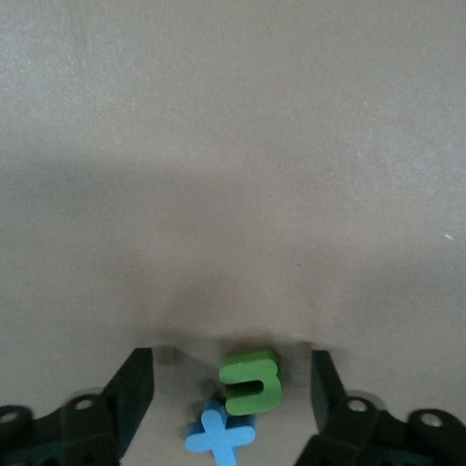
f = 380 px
[INFO] hand lateral shift for the green letter located at (251, 382): Right by 0.9 cm.
[INFO] the green letter located at (251, 382) depth estimate: 15.5 cm.
